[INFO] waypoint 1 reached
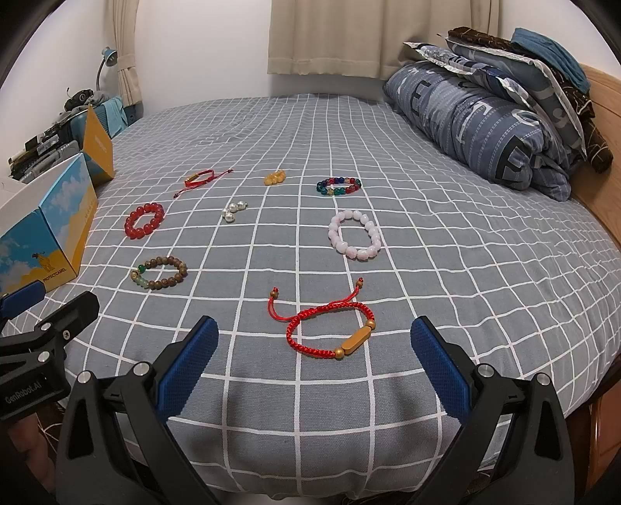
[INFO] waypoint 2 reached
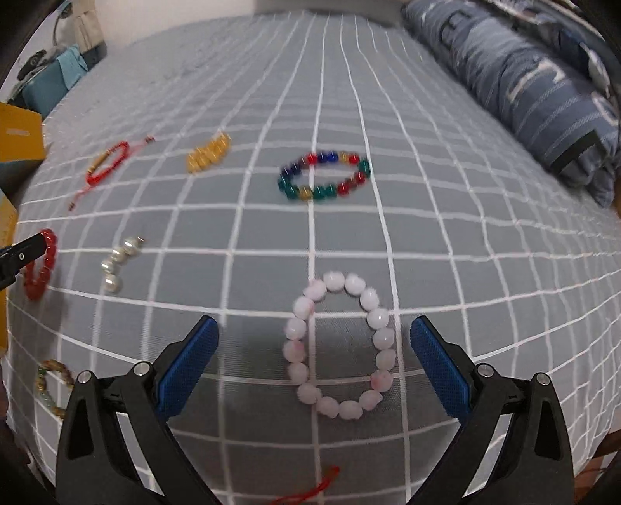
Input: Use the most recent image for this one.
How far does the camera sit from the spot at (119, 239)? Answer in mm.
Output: 135 millimeters.
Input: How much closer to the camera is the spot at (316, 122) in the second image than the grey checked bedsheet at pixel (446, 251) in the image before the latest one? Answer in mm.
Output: 35 millimeters.
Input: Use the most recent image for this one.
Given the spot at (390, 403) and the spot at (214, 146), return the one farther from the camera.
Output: The spot at (214, 146).
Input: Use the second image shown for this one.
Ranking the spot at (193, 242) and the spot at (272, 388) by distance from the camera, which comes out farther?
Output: The spot at (193, 242).
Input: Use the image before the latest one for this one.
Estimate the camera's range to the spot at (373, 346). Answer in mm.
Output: 166 millimeters.
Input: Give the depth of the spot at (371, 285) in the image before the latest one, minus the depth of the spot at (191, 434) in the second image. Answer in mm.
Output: 134 millimeters.
